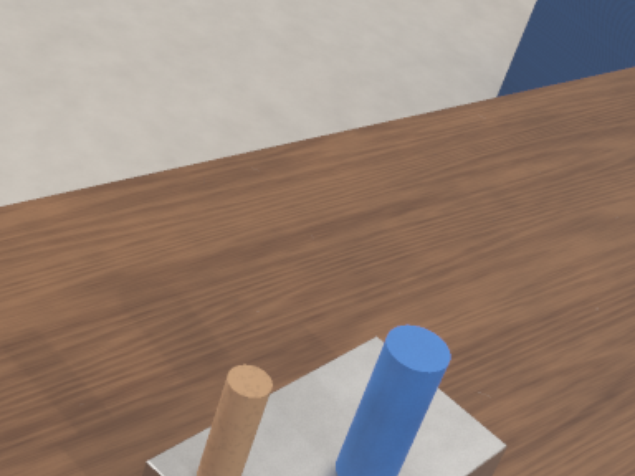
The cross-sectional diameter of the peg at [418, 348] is 2.5 cm.
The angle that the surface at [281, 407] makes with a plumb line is 90 degrees.
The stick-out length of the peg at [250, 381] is 5.3 cm.
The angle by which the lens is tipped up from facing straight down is 54 degrees.
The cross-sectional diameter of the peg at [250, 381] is 1.7 cm.
